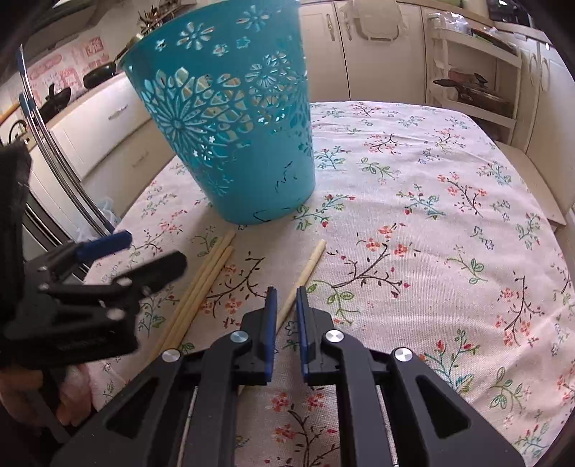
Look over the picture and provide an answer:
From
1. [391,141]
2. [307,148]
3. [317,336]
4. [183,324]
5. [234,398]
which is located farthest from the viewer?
[391,141]

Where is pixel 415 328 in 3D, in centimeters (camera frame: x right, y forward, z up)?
(7.0, 9.9, -4.8)

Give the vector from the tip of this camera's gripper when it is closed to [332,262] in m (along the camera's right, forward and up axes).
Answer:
(0.028, 0.012, 0.022)

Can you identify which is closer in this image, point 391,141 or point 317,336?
point 317,336

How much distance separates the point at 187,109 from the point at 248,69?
0.039 meters

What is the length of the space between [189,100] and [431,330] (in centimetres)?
18.0

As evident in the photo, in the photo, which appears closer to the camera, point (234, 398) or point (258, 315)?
point (234, 398)

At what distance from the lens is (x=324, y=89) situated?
859mm

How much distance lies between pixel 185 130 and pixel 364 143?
0.193 metres

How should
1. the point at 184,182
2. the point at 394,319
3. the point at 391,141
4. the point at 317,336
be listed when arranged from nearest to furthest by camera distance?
the point at 317,336 < the point at 394,319 < the point at 391,141 < the point at 184,182

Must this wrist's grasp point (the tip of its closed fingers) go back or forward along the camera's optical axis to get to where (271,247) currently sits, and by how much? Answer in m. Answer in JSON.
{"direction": "forward", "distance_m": 0.031}

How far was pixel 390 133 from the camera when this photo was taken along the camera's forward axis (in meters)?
0.230

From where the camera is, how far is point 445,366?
3.13 inches

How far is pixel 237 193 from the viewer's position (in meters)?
0.151

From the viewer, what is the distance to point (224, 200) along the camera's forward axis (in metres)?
0.162

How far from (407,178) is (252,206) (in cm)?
14.0

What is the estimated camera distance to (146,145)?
1027 mm

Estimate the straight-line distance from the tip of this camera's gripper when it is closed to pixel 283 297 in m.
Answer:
0.005

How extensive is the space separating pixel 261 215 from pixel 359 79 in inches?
38.48

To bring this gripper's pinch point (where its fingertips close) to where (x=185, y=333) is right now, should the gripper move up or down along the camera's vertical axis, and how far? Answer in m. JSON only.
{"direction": "down", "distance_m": 0.025}

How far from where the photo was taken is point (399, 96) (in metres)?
0.752

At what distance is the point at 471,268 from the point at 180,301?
206 millimetres

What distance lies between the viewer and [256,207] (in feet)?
0.538

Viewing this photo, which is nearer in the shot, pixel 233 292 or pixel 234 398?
pixel 234 398

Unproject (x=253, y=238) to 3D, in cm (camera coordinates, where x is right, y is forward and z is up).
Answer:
(-2.7, 17.1, 0.2)

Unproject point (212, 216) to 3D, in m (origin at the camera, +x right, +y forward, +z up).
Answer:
(-0.070, 0.199, 0.022)

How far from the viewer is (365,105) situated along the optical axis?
0.973 ft
